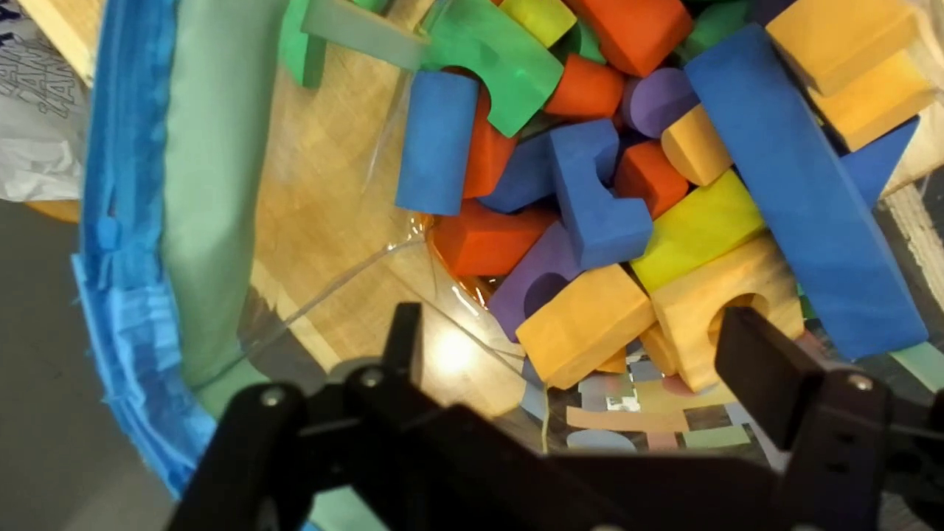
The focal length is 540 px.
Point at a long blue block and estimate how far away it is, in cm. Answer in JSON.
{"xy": [803, 192], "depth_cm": 25.7}
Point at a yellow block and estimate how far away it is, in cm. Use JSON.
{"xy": [700, 228], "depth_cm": 29.9}
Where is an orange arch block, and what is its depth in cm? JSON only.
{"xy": [707, 296], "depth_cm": 29.5}
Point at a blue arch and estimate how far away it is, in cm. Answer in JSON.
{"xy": [590, 196], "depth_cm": 29.3}
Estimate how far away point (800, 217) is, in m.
0.260
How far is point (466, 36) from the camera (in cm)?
28.9
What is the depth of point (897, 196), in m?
0.383
